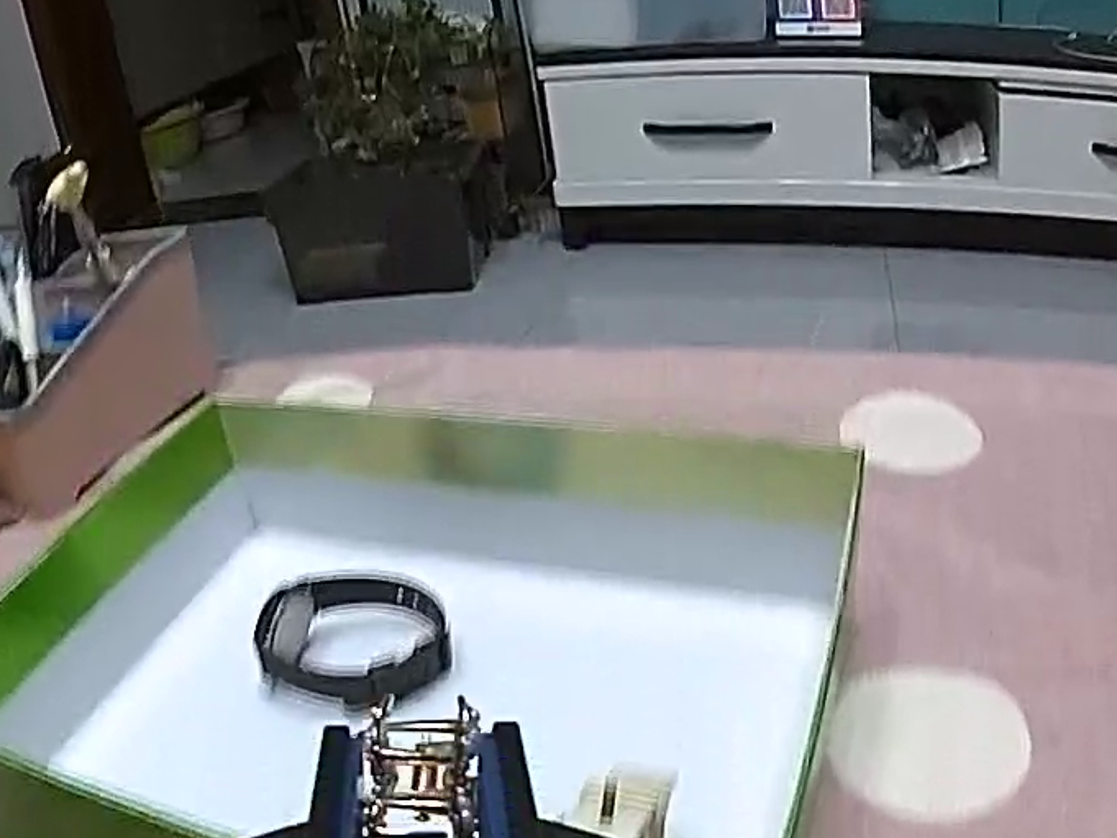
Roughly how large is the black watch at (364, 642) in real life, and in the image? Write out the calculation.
True size: about 7.2 cm
Edge pixels: (255, 642), (448, 642)
Apparent size = 448 - 255 = 193 px
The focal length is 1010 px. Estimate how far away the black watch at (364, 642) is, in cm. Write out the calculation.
Distance = focal length * true size / apparent size = 1010 * 7.2 / 193 = 37.7 cm
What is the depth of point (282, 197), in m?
1.85
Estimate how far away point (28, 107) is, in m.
2.53
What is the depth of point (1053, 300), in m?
1.48
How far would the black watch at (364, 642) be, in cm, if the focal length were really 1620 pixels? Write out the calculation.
Distance = focal length * true size / apparent size = 1620 * 7.2 / 193 = 60.4 cm
